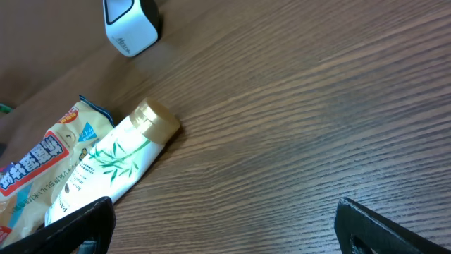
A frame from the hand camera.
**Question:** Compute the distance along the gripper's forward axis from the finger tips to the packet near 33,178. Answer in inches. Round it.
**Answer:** 6 in

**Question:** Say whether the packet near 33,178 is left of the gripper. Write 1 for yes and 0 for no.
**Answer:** 1

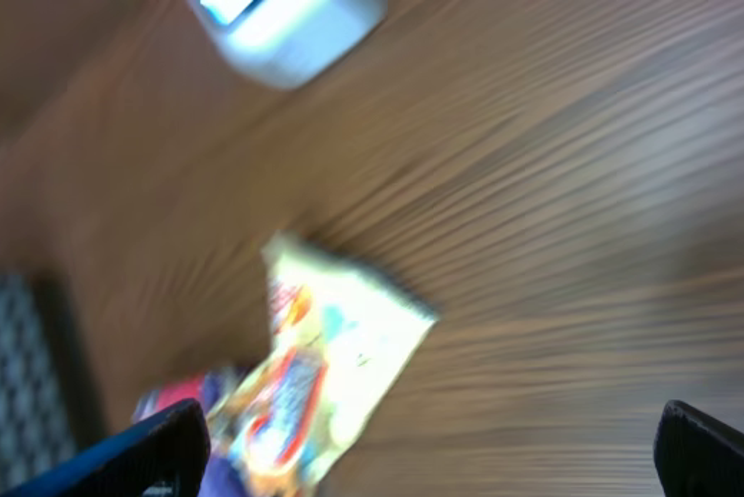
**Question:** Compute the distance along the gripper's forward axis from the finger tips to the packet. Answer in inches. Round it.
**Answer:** 7 in

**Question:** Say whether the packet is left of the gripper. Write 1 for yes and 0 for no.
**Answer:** 1

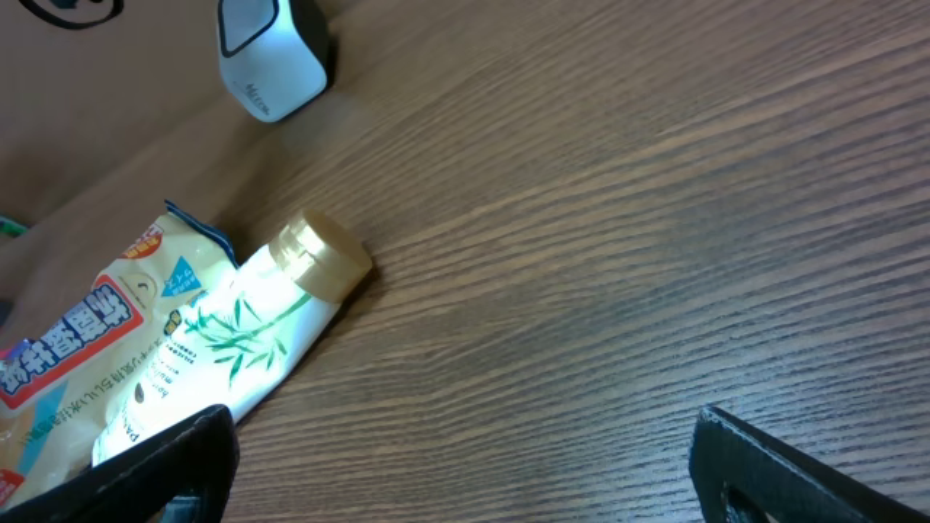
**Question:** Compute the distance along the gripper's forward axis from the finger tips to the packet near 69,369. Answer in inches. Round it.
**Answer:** 7 in

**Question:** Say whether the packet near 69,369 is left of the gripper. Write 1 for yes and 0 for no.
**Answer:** 1

